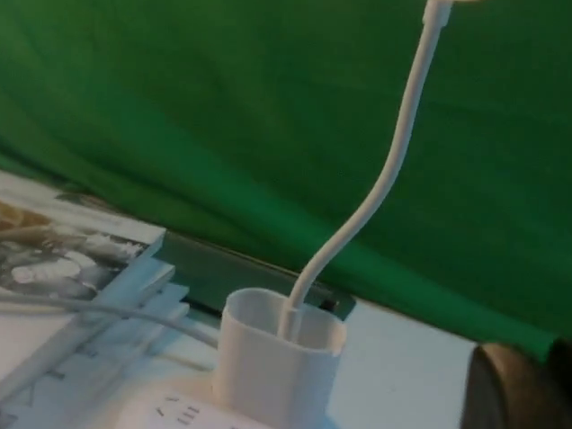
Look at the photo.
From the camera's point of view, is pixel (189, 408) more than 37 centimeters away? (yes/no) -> Yes
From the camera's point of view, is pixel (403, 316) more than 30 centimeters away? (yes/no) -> Yes
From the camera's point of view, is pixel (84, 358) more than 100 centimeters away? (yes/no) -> No
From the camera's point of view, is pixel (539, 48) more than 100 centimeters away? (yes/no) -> No
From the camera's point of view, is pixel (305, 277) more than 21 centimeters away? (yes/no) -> Yes
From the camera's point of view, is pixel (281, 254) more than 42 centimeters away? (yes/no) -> Yes
